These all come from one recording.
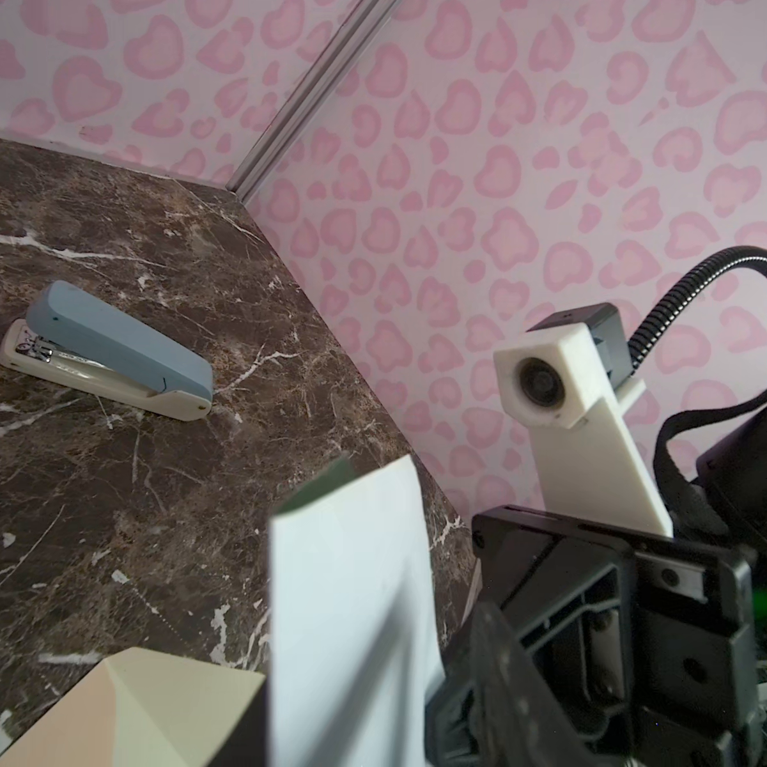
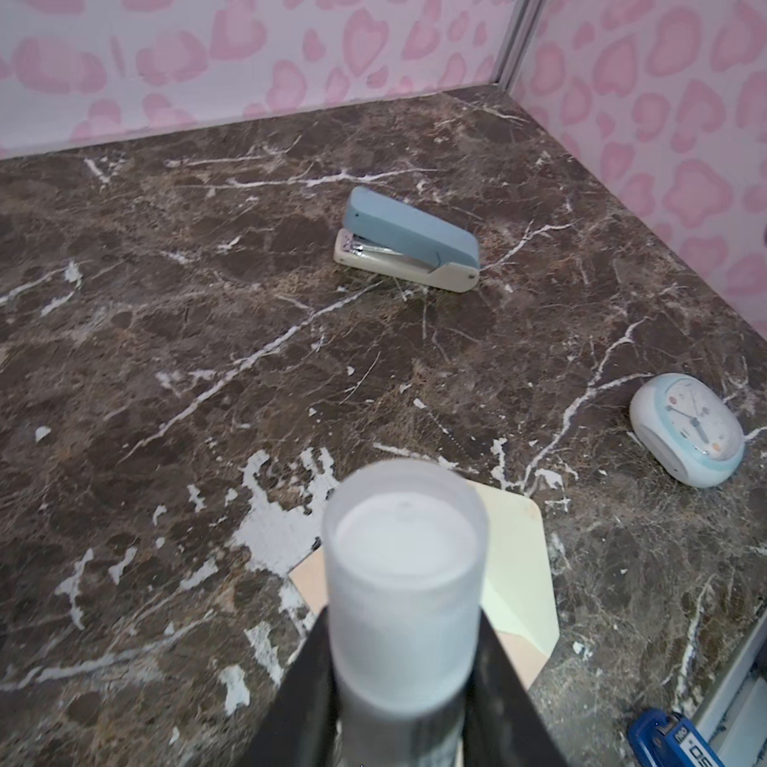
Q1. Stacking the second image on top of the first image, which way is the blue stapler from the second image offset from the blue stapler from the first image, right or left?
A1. right

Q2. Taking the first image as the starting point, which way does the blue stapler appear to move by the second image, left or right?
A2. right

